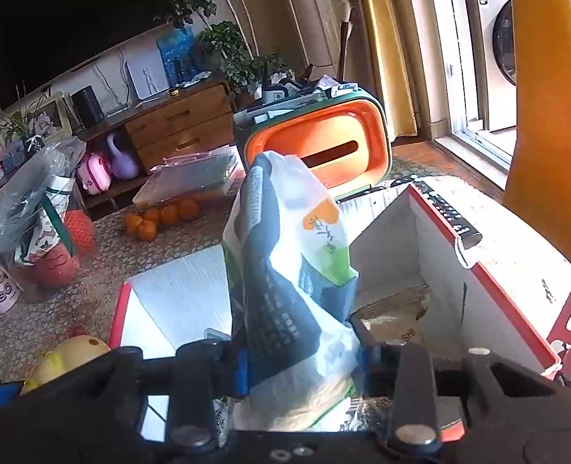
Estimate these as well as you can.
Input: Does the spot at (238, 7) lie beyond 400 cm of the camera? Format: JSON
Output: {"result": false}
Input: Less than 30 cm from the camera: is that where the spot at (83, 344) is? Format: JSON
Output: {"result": true}
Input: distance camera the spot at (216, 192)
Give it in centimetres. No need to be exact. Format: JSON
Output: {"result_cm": 62}
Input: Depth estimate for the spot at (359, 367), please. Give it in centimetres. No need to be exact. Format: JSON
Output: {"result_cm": 10}
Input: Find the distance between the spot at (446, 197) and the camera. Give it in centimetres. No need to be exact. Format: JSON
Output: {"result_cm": 47}
